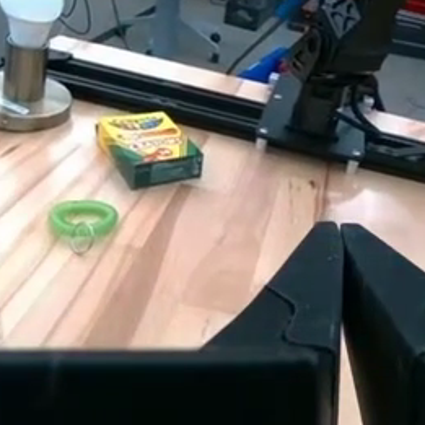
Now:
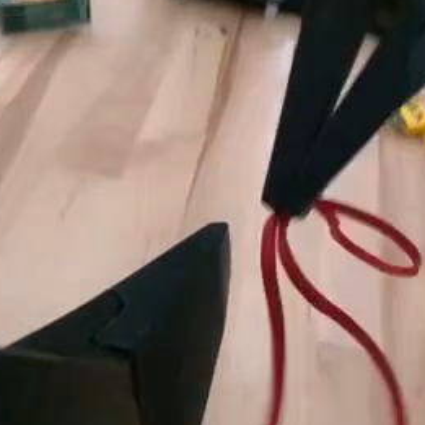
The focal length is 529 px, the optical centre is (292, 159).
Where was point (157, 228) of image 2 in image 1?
hidden
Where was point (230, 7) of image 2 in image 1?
[316, 164]
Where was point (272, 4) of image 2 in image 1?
[353, 160]
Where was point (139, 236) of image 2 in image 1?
hidden
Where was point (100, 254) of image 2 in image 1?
hidden
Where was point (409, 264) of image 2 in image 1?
out of view
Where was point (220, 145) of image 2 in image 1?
hidden
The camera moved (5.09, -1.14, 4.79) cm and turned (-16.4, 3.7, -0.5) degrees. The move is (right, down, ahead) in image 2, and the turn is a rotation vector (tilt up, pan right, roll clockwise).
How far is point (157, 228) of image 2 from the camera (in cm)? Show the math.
Same point in image 1: hidden, so can't triangulate
Estimated depth ≈ 32.6 cm
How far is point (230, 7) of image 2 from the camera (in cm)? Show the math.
Same point in image 1: (316, 164)
Lens distortion: small
Without the rotation = (316, 164) rotated by (16.4, -3.7, 0.5) degrees = (282, 9)
Parallax in x = 282 - 230 = 52 px
Pixels from centre = 282 - 292 = -10 px
Depth = (focal length · move right - pixels from centre · move ahead) / parallax = (529 · 5.09 - (-10) · 4.79) / 52 = (2692.61 - (-47.9)) / 52 = 2740.51 / 52 = 52.7 cm
